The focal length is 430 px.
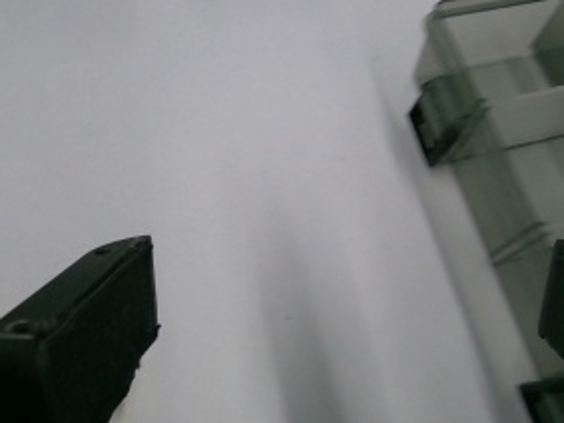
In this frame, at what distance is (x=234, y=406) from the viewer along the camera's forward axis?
0.509 feet

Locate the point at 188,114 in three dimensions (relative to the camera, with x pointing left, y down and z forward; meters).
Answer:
(0.043, -0.044, 0.202)

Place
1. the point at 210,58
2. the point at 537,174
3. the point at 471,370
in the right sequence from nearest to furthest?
the point at 471,370
the point at 537,174
the point at 210,58

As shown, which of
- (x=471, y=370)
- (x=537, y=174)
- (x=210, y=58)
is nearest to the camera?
(x=471, y=370)

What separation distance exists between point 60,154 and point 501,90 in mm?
203

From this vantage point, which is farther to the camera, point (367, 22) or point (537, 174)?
point (367, 22)

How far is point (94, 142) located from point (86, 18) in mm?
73

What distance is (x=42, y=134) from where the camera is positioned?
0.657ft

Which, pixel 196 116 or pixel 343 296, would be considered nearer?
pixel 343 296

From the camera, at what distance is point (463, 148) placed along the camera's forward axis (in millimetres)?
165

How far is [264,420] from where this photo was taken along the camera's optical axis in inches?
6.03

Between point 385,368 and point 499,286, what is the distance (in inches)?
2.22

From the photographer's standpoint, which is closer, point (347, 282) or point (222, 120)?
point (347, 282)

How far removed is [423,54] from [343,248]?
0.090 m

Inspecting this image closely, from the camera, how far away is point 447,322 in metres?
0.163

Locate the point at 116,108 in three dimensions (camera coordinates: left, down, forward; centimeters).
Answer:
(7.6, -4.7, 20.4)

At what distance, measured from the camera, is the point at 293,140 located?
0.640ft

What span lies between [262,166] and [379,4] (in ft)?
0.363

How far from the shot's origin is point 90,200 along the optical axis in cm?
18.7

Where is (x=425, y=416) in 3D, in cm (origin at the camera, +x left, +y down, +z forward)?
(-5.2, 7.4, 15.1)

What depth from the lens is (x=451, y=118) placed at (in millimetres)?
161

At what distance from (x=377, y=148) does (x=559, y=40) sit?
9.2cm

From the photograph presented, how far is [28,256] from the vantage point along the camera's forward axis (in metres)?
0.179
